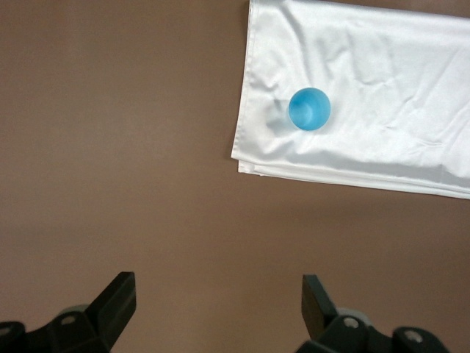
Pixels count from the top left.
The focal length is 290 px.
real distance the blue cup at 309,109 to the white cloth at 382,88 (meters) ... 0.19
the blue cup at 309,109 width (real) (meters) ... 0.07
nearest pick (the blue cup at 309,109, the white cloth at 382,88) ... blue cup
